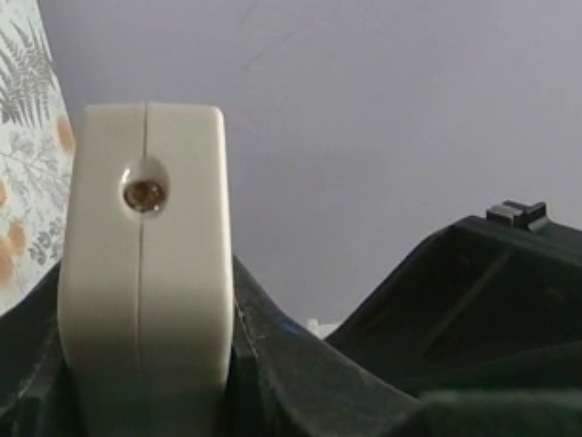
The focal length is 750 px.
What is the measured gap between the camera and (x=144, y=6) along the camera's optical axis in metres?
0.75

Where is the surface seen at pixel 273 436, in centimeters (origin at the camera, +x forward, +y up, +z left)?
(6.9, -1.9, 0.2)

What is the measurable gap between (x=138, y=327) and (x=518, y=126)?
739mm

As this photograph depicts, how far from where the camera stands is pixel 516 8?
0.74m

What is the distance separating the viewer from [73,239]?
8.7 cm

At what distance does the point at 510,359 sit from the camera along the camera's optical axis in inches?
7.96

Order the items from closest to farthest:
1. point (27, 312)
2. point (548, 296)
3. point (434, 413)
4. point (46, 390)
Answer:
1. point (434, 413)
2. point (46, 390)
3. point (27, 312)
4. point (548, 296)

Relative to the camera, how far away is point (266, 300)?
0.369 ft

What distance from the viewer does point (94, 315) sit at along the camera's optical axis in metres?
0.08

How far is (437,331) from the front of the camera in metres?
0.21

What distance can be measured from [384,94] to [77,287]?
70.9 cm

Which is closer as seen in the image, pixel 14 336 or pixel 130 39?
pixel 14 336

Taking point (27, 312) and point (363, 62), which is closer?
point (27, 312)

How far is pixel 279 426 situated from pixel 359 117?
2.370 feet

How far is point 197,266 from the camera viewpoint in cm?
8.7

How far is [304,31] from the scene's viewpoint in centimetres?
75.3

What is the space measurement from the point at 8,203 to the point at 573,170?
0.55 meters

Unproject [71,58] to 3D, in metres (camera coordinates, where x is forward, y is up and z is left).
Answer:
(0.760, 0.169, 0.231)

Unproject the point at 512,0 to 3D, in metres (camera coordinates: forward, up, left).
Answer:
(0.741, 0.207, -0.208)

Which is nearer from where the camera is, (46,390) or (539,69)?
(46,390)

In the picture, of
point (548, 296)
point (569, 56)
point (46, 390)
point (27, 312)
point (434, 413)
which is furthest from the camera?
point (569, 56)

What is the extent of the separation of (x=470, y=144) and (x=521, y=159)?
5.2 cm

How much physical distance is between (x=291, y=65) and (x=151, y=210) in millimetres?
689
